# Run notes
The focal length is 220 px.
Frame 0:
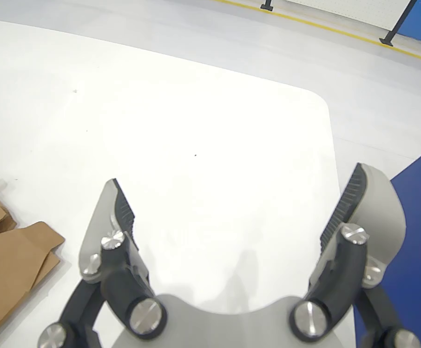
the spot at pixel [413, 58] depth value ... 2.27 m
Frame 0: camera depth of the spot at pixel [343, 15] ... 2.24 m
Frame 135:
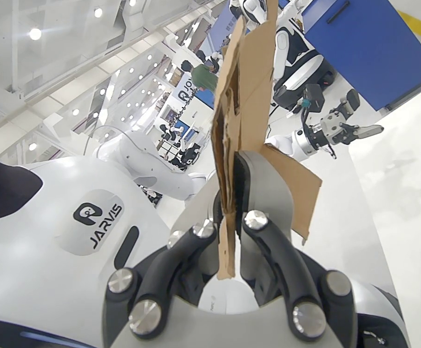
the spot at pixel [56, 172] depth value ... 0.36 m
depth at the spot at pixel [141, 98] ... 6.26 m
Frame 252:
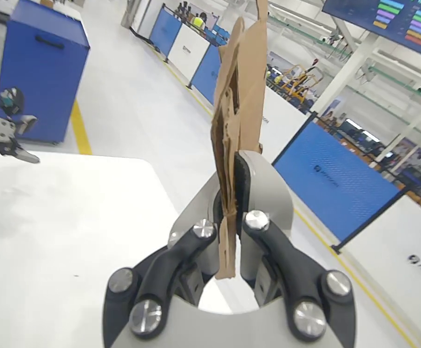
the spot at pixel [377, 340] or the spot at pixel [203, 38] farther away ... the spot at pixel [203, 38]
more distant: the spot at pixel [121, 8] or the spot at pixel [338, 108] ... the spot at pixel [121, 8]
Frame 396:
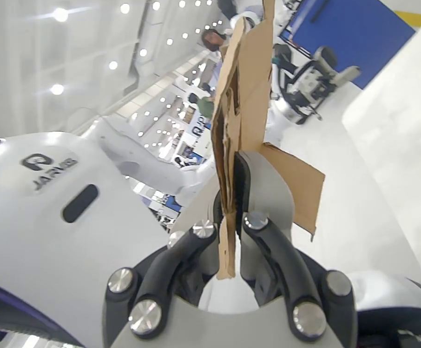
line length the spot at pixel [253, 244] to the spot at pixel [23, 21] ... 5.16 m
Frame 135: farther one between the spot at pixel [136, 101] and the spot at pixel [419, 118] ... the spot at pixel [136, 101]
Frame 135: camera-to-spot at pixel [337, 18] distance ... 1.14 m
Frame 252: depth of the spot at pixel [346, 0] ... 2.85 m
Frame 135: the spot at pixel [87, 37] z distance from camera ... 4.80 m
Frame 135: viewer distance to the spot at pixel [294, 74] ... 2.62 m
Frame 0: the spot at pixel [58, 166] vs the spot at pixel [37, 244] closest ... the spot at pixel [37, 244]
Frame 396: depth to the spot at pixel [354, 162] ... 1.60 m
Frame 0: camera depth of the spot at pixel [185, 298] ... 0.24 m
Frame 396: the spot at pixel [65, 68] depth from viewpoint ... 4.43 m
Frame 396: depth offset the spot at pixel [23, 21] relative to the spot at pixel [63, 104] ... -1.40 m
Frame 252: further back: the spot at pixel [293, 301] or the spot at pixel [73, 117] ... the spot at pixel [73, 117]
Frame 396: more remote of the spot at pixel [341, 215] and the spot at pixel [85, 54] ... the spot at pixel [85, 54]
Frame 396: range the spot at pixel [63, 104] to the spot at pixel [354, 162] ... 5.51 m
